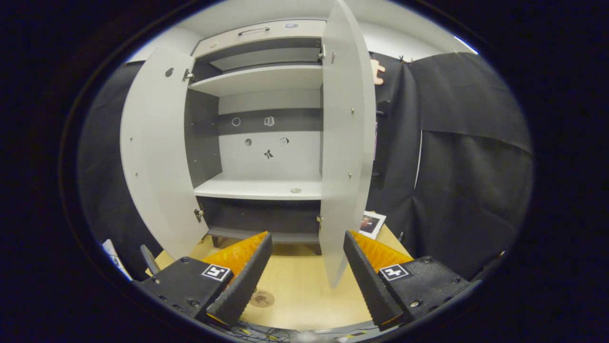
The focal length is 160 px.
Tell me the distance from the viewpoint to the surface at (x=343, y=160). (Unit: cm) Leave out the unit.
24.2
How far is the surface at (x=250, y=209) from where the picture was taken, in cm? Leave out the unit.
74.1
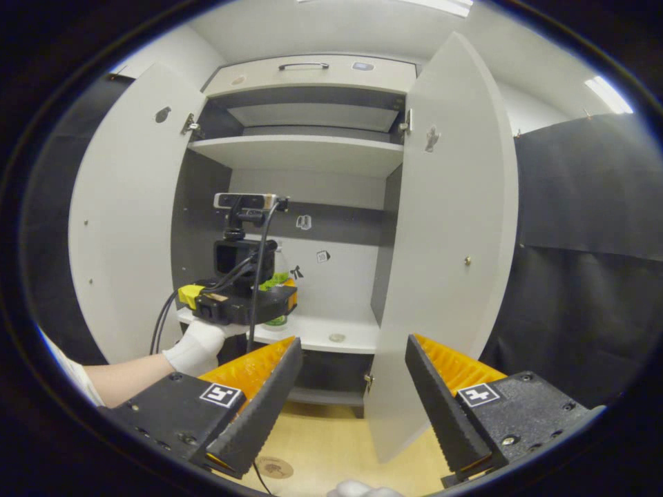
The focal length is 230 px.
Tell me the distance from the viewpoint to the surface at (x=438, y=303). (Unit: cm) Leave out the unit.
20.0
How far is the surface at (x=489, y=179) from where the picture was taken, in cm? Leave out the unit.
12.9
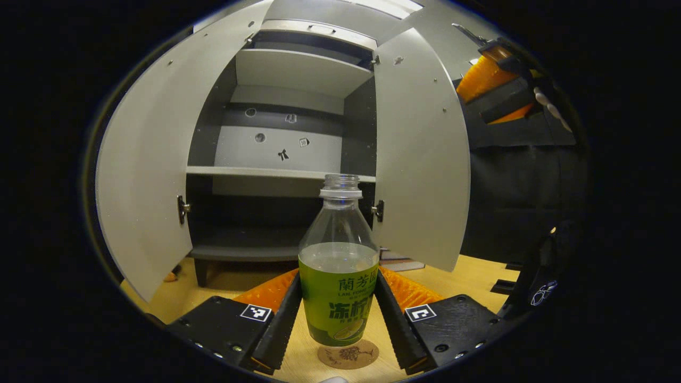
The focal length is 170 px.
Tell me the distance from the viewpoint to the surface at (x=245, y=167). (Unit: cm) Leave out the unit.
52.2
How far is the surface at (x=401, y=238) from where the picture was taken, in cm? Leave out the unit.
35.3
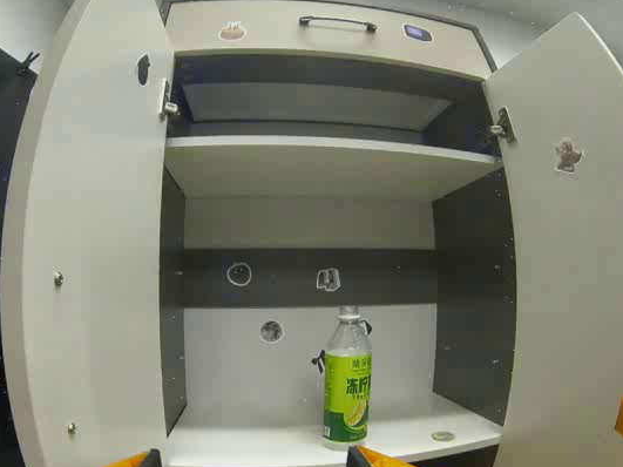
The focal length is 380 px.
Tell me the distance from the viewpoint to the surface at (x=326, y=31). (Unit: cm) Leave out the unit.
47.4
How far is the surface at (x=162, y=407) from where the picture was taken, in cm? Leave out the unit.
34.3
